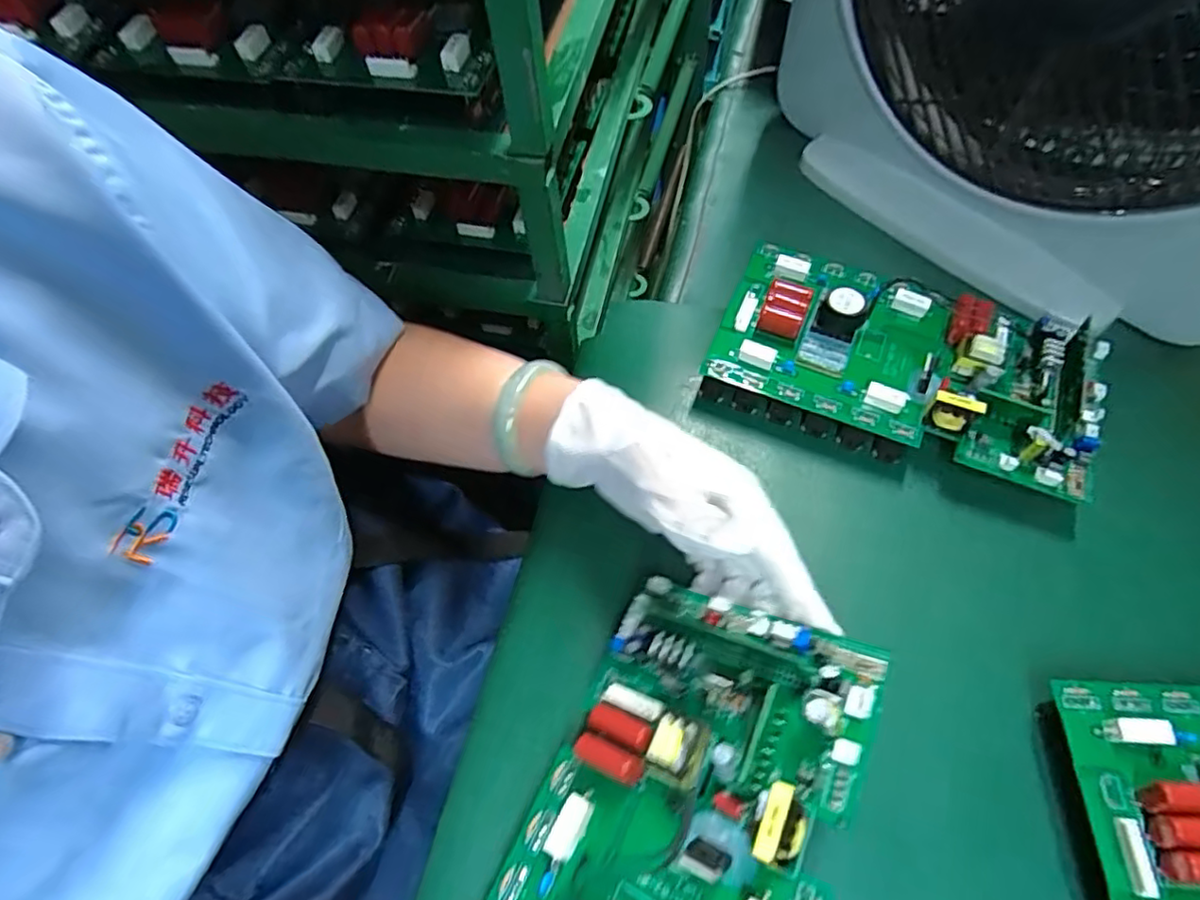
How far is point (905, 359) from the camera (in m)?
0.374
